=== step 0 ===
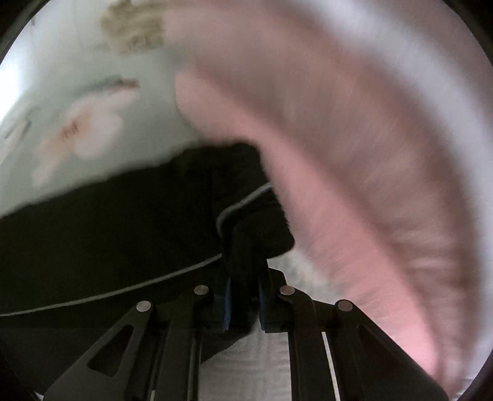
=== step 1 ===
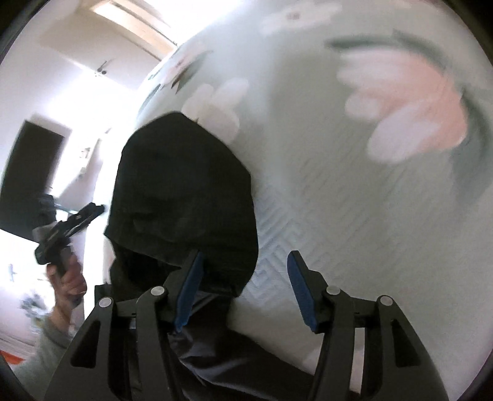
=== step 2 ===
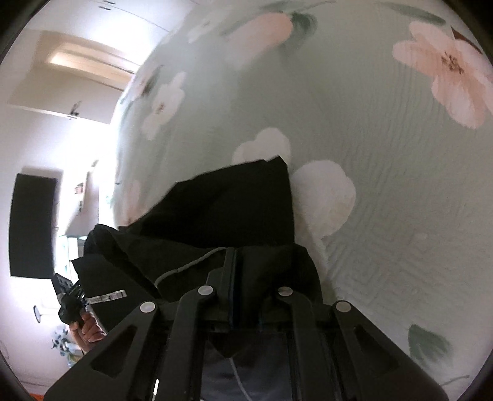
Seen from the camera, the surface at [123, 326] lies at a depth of five centimetres.
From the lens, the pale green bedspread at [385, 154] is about fourteen centimetres away.
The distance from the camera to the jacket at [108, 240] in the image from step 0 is thirteen centimetres.
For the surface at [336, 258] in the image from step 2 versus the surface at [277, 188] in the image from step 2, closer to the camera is the surface at [336, 258] in the image from step 2.
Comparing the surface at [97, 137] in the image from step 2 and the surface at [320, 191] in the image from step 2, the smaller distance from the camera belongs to the surface at [320, 191] in the image from step 2.
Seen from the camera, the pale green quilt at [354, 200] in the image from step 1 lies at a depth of twelve centimetres.
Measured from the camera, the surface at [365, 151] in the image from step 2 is sixteen centimetres away.
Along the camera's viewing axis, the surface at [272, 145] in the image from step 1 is seventeen centimetres out.
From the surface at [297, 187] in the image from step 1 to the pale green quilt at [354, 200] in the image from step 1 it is five centimetres.
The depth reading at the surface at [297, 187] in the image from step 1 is fifteen centimetres.
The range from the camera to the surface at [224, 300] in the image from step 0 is seven centimetres.
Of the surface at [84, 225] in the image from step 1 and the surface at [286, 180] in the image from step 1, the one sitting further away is the surface at [84, 225] in the image from step 1.
